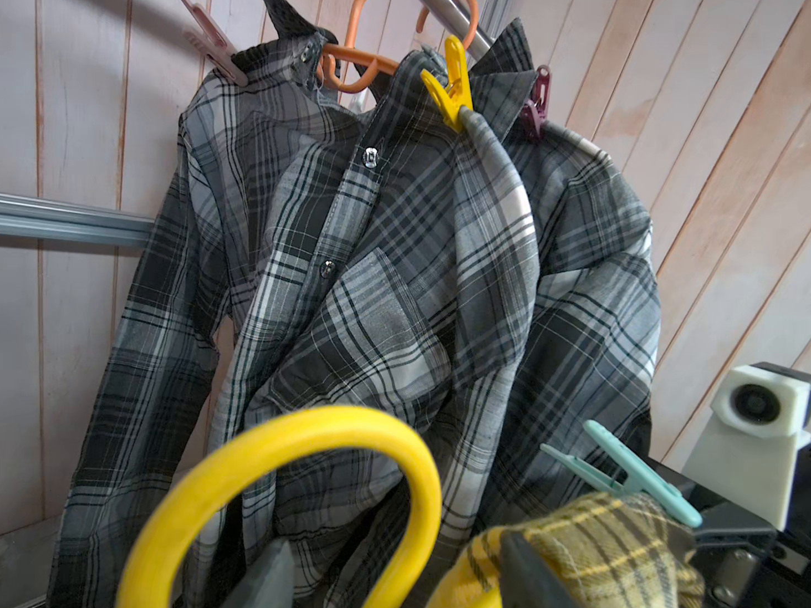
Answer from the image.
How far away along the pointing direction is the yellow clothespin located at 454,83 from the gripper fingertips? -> 19.1 centimetres
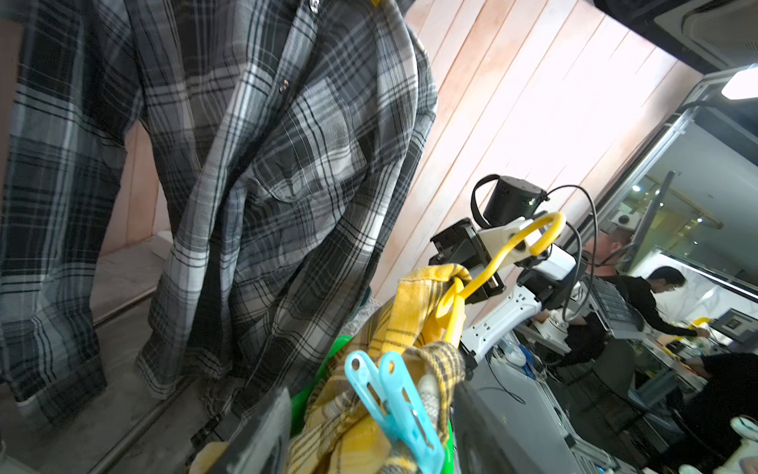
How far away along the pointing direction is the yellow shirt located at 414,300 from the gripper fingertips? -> 14.0 centimetres
